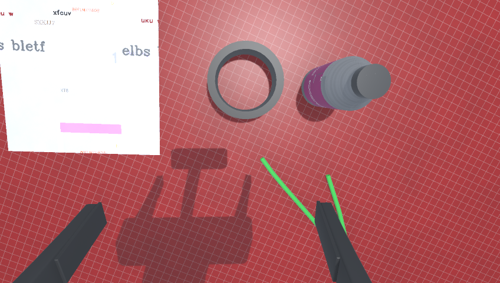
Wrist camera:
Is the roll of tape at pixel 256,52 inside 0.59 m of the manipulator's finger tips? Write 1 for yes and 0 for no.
1
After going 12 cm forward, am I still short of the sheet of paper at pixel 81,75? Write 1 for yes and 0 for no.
1
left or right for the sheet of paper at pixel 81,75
Confirmed: left.
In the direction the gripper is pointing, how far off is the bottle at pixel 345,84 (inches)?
Something like 6.0 in.
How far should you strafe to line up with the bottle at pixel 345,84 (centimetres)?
11.1 cm right, approximately.
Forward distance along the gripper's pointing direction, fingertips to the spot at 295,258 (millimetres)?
Approximately 214 mm.
